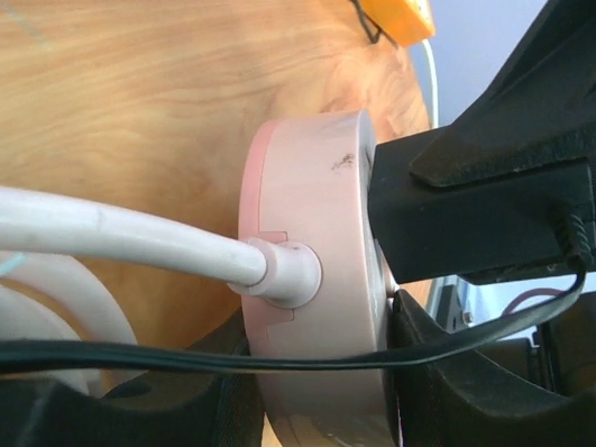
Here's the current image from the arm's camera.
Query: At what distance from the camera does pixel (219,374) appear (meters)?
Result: 0.084 meters
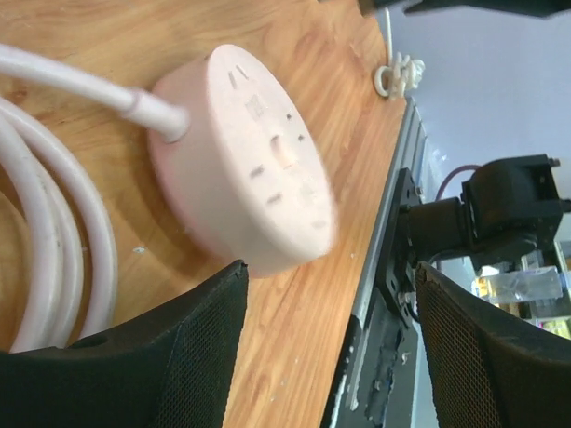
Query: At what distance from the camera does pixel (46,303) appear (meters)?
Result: 0.114 meters
